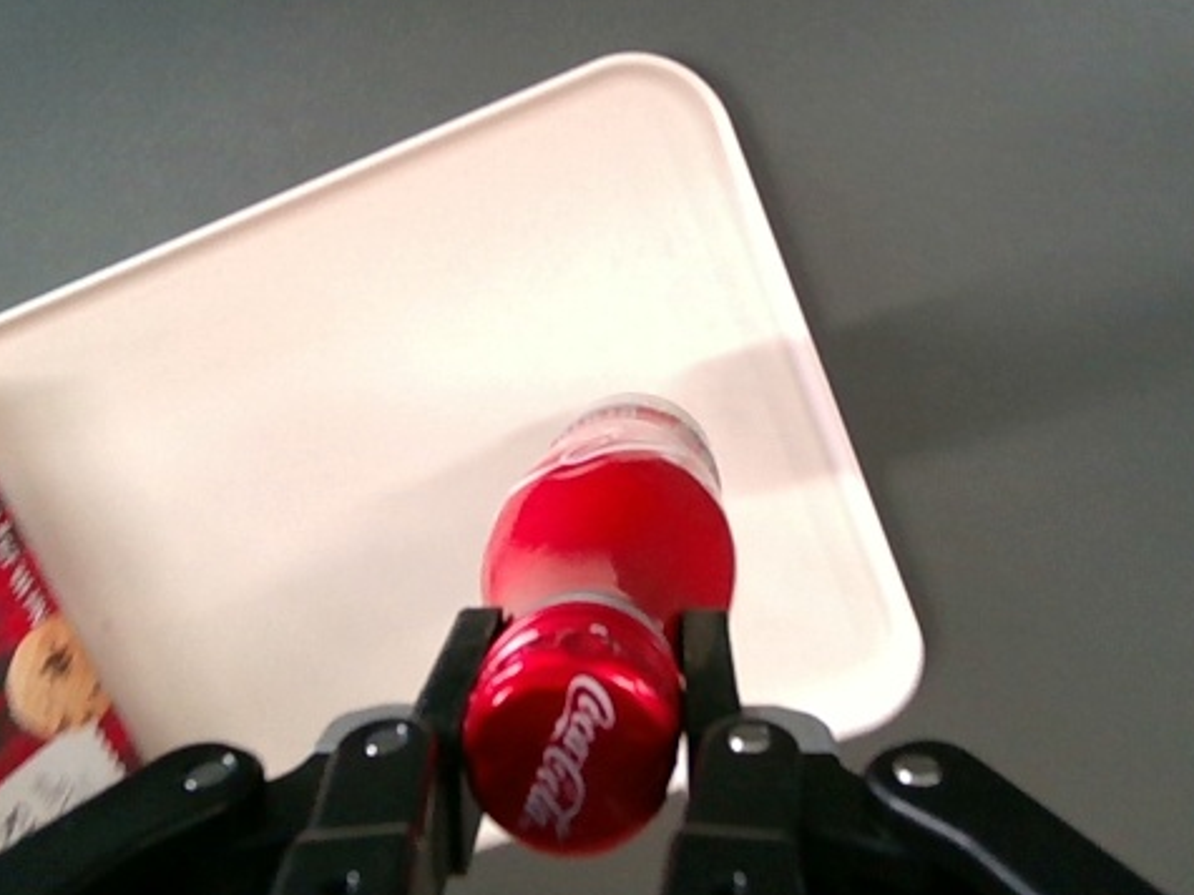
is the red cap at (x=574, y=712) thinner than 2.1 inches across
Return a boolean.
True
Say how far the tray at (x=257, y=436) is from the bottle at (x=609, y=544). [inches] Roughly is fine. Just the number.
10
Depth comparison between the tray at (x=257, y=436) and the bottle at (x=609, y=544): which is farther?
tray
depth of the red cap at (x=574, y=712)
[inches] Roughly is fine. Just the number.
5
